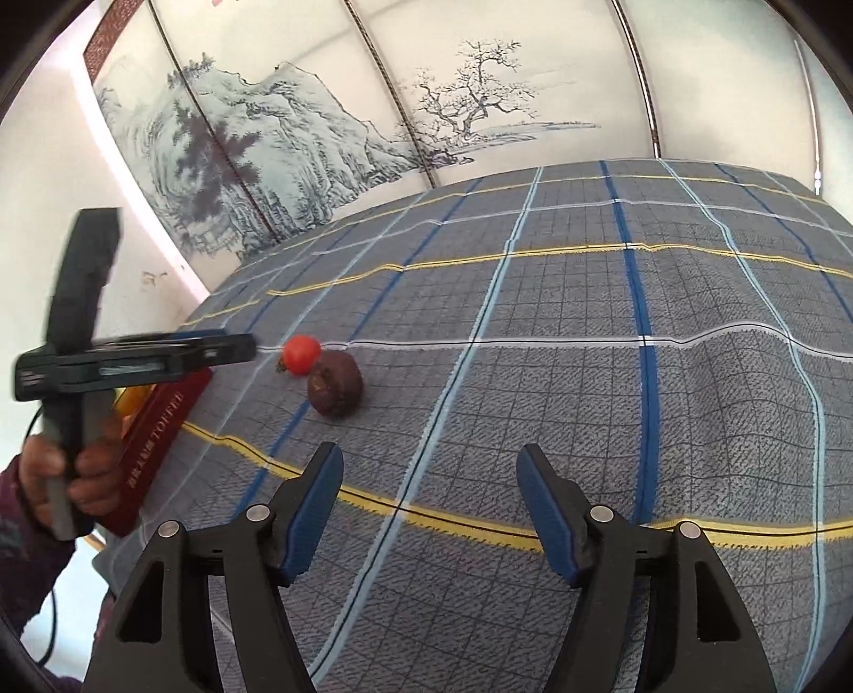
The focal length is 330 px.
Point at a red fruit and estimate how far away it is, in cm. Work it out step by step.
Pixel: (302, 354)
Opposite edges: (287, 372), (311, 336)
Apparent size = sqrt((311 - 287)^2 + (372 - 336)^2) = 43 px
True size: about 3.3 cm
Depth = focal length * true size / apparent size = 330 * 3.3 / 43 = 25.3 cm
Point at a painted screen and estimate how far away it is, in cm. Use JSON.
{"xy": [320, 134], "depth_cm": 60.2}
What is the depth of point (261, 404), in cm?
24.2
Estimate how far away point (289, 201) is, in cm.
74.9
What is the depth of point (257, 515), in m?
0.069
